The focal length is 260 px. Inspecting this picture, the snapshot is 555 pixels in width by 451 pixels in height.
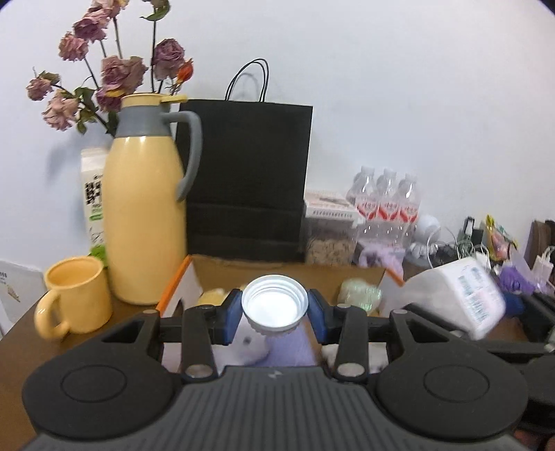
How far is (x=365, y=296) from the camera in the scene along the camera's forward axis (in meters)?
0.36

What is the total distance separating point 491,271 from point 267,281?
79.6 centimetres

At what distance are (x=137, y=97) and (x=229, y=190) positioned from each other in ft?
0.80

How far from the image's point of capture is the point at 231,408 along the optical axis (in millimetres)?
46

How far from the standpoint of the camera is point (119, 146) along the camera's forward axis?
30.1 centimetres

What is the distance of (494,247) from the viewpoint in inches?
23.93

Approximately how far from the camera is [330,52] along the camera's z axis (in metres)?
0.49

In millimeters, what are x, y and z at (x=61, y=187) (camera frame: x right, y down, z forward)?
(-602, -122, 535)

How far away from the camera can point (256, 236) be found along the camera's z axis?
50.4 cm

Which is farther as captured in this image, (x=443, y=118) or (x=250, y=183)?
(x=443, y=118)

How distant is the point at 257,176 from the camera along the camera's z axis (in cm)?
47.2

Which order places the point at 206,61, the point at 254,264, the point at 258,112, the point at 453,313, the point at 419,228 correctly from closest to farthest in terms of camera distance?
the point at 453,313 < the point at 254,264 < the point at 258,112 < the point at 206,61 < the point at 419,228

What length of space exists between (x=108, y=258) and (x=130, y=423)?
38.8 centimetres

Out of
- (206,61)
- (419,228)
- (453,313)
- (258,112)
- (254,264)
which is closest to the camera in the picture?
(453,313)

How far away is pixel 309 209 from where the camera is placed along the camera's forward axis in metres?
0.45

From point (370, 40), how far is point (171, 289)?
2.242 ft

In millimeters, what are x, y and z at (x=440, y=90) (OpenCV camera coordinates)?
(454, -388, 529)

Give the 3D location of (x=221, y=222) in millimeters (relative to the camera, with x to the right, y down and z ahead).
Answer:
(-105, -17, 493)

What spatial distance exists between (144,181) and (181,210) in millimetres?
77

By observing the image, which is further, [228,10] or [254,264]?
[228,10]

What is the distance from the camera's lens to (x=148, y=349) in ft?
0.23

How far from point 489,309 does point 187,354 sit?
18.1 cm

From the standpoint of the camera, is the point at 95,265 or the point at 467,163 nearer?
the point at 95,265
